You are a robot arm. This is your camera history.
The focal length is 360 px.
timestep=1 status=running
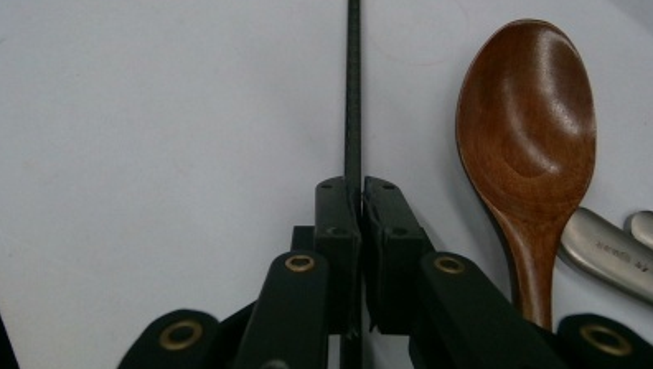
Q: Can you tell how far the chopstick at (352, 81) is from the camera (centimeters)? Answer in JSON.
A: {"answer_cm": 12.6}
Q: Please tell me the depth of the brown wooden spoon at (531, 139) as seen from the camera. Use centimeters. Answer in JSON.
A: {"answer_cm": 11.2}
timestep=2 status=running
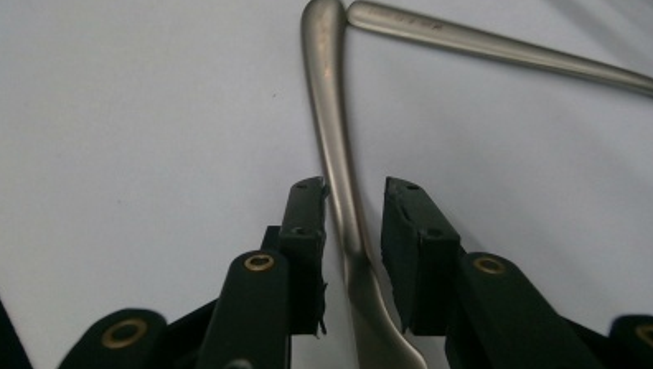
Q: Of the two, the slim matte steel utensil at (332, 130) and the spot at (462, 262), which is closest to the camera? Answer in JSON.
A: {"answer": "spot at (462, 262)"}
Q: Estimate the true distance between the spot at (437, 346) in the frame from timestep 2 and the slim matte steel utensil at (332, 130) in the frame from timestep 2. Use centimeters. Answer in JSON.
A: {"answer_cm": 7.8}
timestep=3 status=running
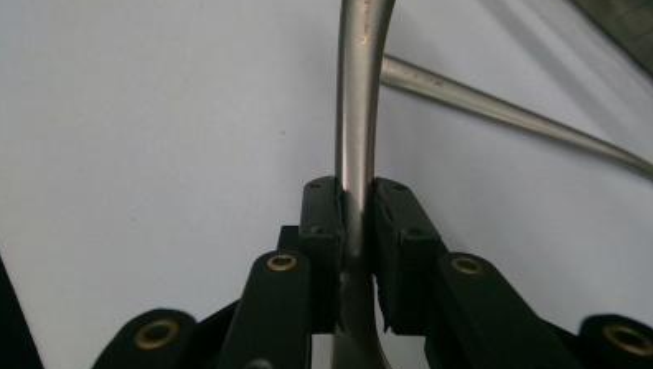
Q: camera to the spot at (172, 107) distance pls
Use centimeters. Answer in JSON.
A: {"answer_cm": 15.6}
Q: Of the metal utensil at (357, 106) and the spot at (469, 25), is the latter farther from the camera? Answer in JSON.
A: {"answer": true}
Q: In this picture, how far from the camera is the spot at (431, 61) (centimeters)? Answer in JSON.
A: {"answer_cm": 15.8}
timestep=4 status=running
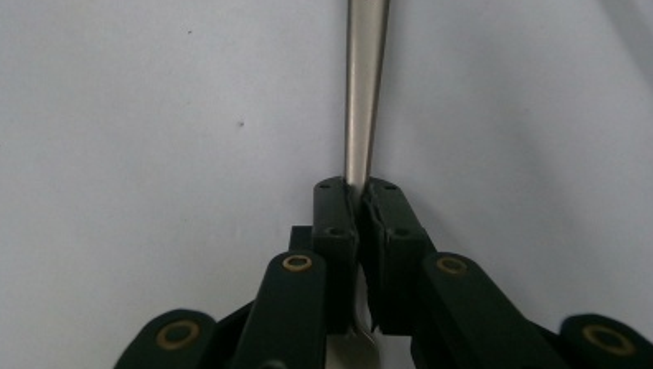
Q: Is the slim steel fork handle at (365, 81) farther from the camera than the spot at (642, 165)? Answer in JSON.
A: {"answer": false}
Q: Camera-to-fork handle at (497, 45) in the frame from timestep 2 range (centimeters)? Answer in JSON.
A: {"answer_cm": 13.8}
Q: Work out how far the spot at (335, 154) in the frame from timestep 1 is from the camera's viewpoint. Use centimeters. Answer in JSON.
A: {"answer_cm": 12.0}
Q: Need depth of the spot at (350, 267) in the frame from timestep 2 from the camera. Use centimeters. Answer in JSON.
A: {"answer_cm": 10.6}
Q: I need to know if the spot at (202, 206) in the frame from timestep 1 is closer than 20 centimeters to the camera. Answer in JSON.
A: {"answer": true}
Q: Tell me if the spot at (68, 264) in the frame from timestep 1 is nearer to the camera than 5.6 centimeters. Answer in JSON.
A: {"answer": false}
